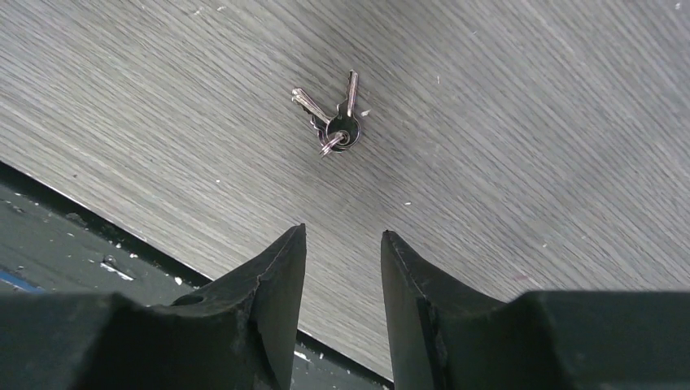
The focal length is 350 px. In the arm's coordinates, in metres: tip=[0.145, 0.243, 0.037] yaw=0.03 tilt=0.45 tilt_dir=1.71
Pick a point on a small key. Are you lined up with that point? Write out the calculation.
Small key: pixel (343, 125)
Going straight down, the gripper lands at: (343, 206)
Error right in the image ≈ 0.000 m
Error up in the image ≈ 0.041 m
Image right, in the arm's axes = (cos(yaw), sin(yaw)) = (cos(0.03), sin(0.03)) = (1.000, 0.030)
Image up, in the arm's axes = (-sin(yaw), cos(yaw)) = (-0.030, 1.000)
Move = error right × image right + error up × image up = 0.000 × (1.000, 0.030) + 0.041 × (-0.030, 1.000) = (-0.001, 0.041) m
Target = tip + move = (0.145, 0.243) + (-0.001, 0.041) = (0.144, 0.284) m
Distance to move = √((-0.001)² + 0.041²) = 0.041 m
Lined up (within 0.02 m)? 0.041 ≥ 0.02, so no
